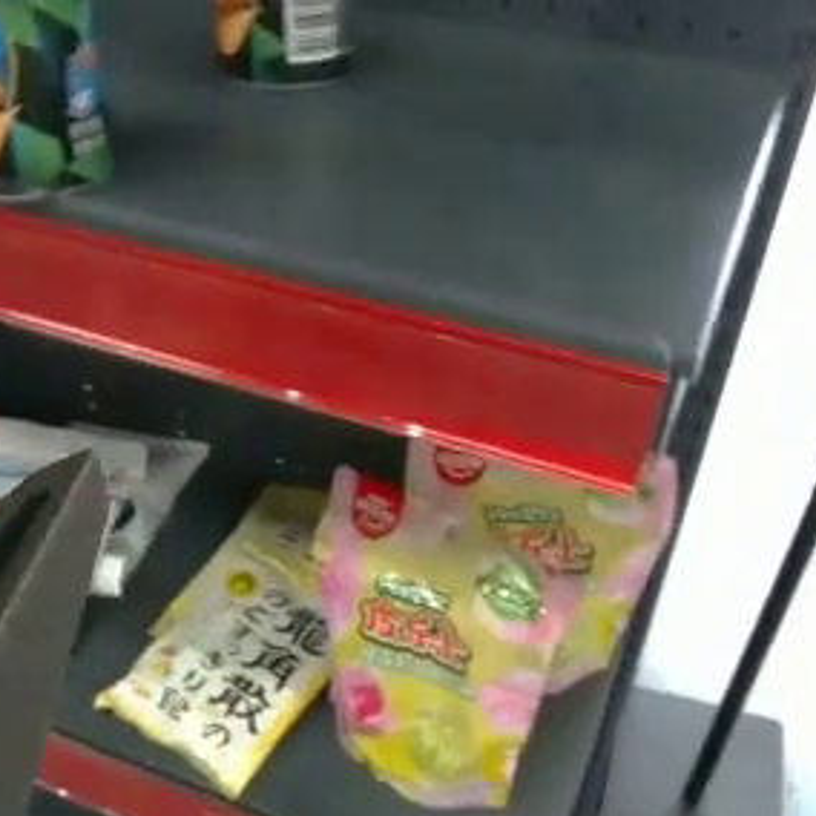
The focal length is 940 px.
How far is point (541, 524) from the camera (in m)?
0.607
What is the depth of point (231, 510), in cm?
82.4
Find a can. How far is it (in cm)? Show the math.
Pixel: (285, 47)
Opposite edges: (216, 43), (349, 43)
Size in pixels = 349 - 216 = 133 px
Real size ≈ 6.1 cm
Depth = focal length * real size / size in pixels = 940 * 6.1 / 133 = 43.1 cm
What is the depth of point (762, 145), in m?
0.416
